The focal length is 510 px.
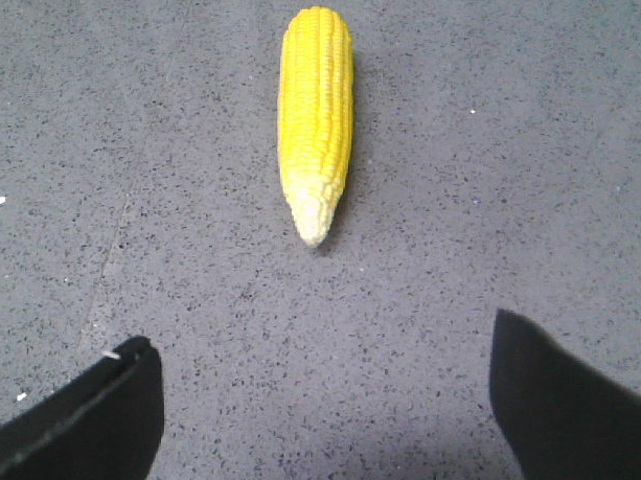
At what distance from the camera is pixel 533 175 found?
0.335 metres

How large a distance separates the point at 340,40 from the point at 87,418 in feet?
1.017

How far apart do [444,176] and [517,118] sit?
7.8 cm

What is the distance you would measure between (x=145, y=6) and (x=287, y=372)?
13.64 inches

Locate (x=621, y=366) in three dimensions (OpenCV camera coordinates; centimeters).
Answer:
(15.2, 6.4, 26.5)

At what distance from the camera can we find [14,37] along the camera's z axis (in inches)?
16.43

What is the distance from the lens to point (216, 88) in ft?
1.256

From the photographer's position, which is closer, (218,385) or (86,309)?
(218,385)

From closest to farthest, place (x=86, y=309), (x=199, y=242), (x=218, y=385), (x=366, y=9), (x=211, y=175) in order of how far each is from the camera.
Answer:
(x=218, y=385), (x=86, y=309), (x=199, y=242), (x=211, y=175), (x=366, y=9)

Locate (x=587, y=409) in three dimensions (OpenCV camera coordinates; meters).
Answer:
(0.041, 0.026, 0.081)

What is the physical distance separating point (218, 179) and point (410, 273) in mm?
138

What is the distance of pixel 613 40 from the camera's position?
1.351ft

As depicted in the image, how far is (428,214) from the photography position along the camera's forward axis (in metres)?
0.318

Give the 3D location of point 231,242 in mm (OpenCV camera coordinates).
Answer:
(-53, 1, 307)

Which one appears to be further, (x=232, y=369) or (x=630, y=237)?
(x=630, y=237)

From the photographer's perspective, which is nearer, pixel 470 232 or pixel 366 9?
pixel 470 232

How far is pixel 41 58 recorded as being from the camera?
1.322ft

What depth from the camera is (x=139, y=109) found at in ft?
1.216

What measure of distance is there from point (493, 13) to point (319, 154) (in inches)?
9.73

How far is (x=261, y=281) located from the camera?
0.293 meters

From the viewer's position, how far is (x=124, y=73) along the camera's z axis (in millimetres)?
392

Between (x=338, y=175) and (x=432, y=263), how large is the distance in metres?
0.075

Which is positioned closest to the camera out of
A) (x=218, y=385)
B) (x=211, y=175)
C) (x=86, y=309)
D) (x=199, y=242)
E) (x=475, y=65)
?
(x=218, y=385)
